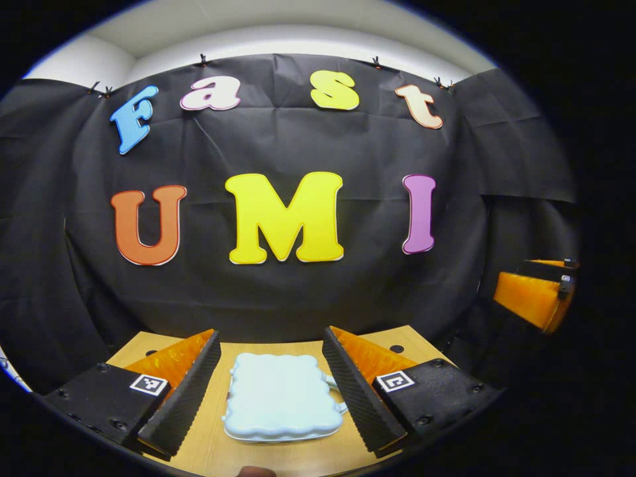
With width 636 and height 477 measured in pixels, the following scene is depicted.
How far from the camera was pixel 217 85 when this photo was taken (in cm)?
48.9

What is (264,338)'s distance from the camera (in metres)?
0.608

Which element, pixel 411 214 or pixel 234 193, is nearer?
pixel 234 193

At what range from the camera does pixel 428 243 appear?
0.668 meters

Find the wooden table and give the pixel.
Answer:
(212, 444)

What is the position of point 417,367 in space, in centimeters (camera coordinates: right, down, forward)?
(5.1, 6.6, 7.2)

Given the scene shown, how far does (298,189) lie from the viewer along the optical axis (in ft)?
1.859

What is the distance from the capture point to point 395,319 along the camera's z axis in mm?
703

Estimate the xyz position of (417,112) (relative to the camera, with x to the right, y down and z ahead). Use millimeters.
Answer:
(440, -561, 635)

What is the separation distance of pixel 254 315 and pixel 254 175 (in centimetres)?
47.4

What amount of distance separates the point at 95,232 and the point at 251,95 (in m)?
0.765

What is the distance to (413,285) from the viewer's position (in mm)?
687

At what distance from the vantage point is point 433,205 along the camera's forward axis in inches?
26.27

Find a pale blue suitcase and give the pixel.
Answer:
[282, 397]

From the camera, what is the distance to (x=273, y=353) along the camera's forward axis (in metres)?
0.563

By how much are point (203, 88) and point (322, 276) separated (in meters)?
0.848

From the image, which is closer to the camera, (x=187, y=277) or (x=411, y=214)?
(x=187, y=277)

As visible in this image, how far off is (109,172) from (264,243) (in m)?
0.646
